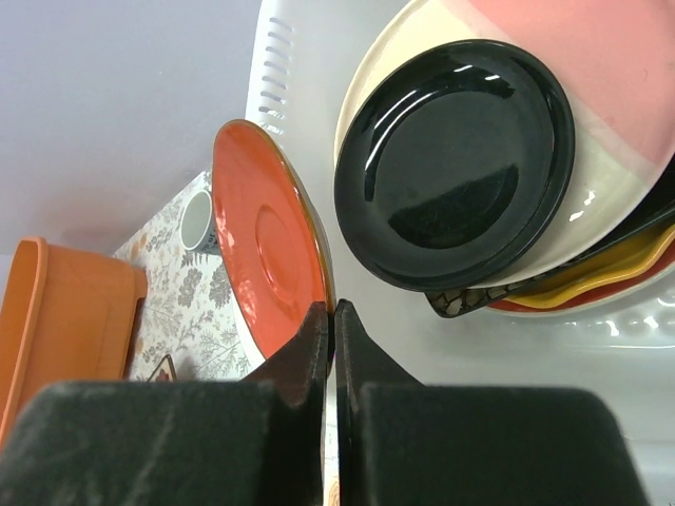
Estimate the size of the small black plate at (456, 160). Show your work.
True span: about 14.6 cm
Edges: (380, 276), (529, 54)
Span in pixels = sqrt((529 - 380)^2 + (276 - 54)^2) = 267 px
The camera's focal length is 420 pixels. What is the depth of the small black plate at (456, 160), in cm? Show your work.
Distance from the camera = focal length * true span / span in pixels = 420 * 14.6 / 267 = 23.0 cm
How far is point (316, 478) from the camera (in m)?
0.068
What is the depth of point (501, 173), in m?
0.223
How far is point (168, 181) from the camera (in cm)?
68.8
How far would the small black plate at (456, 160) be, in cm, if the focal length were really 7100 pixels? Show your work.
Distance from the camera = focal length * true span / span in pixels = 7100 * 14.6 / 267 = 388.2 cm
